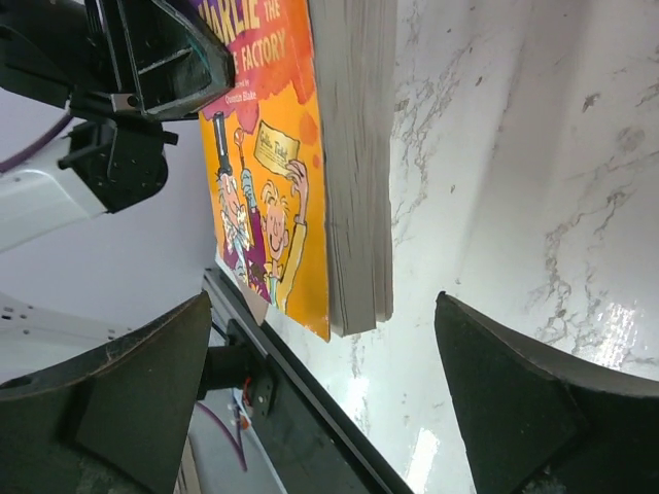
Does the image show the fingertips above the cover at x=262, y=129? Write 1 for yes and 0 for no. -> 0
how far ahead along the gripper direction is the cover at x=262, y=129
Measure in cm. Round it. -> 6
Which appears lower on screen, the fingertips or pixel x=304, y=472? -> pixel x=304, y=472
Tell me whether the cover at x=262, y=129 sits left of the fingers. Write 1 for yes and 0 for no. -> 1
